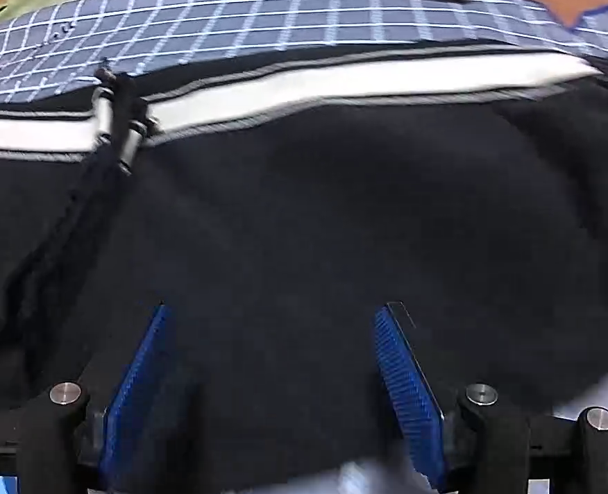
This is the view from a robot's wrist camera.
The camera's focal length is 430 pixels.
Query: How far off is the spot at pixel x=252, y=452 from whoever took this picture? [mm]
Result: The depth is 149 millimetres.
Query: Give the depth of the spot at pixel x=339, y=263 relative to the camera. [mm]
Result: Somewhere near 184 millimetres.
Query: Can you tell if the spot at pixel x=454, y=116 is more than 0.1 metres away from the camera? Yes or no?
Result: yes
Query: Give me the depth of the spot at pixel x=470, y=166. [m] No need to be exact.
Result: Its depth is about 0.20 metres.
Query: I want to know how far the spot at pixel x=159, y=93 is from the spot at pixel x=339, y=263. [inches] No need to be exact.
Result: approx 8 inches
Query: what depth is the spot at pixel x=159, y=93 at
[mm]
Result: Roughly 283 millimetres from the viewpoint.
